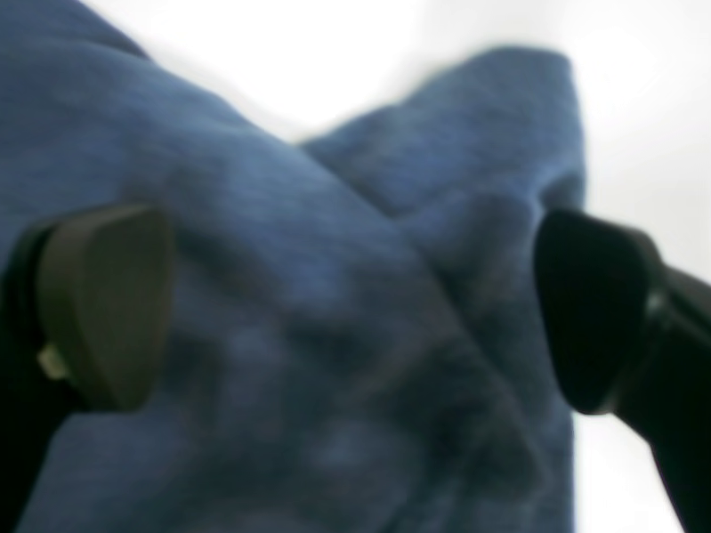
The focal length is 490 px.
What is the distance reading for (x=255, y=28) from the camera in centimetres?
16.5

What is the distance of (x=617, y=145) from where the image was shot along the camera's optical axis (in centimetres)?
16.4

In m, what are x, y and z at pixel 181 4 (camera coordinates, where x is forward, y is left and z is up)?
(0.165, 0.059, 0.089)

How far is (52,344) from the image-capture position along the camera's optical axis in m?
0.07

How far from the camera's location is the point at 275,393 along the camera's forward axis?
109mm

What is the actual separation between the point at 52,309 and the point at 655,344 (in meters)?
0.08

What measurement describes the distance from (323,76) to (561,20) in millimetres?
85

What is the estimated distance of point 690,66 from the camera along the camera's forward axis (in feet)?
0.54

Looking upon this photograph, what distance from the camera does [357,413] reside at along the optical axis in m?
0.11

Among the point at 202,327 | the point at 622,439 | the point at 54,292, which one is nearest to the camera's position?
the point at 54,292

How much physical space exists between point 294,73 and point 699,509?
0.15 metres

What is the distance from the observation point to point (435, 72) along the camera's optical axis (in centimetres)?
16.4

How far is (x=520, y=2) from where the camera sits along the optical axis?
169 mm

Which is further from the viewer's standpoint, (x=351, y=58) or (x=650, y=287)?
(x=351, y=58)

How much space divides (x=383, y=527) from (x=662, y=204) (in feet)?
0.44

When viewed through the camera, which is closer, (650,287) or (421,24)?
(650,287)

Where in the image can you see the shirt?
[333,409]

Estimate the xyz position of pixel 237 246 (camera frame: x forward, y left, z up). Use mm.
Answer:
(107, 26, 4)
